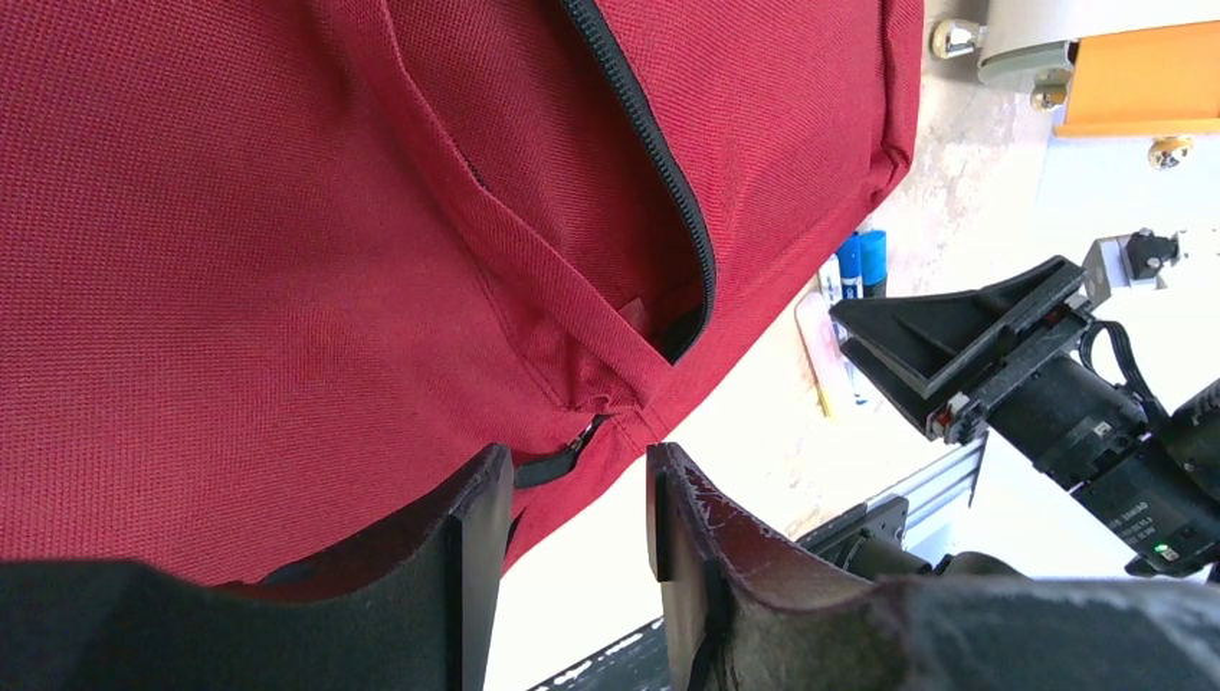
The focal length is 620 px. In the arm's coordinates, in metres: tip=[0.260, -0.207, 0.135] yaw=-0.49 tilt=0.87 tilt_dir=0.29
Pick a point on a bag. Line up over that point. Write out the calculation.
Bag: pixel (360, 216)
Going straight down, the gripper lands at: (441, 378)
Gap right in the picture ≈ -0.022 m
Gap up in the picture ≈ 0.054 m
Picture right, in the arm's axes = (cos(yaw), sin(yaw)) = (cos(-0.49), sin(-0.49)) = (0.882, -0.471)
Picture up, in the arm's axes = (-sin(yaw), cos(yaw)) = (0.471, 0.882)
Move = gap right × picture right + gap up × picture up = -0.022 × (0.882, -0.471) + 0.054 × (0.471, 0.882) = (0.006, 0.058) m
Goal = tip + move = (0.260, -0.207) + (0.006, 0.058) = (0.266, -0.149) m
Distance to move = √(0.006² + 0.058²) = 0.058 m
Lined up to begin with (within 0.02 m)? 0.058 ≥ 0.02, so no
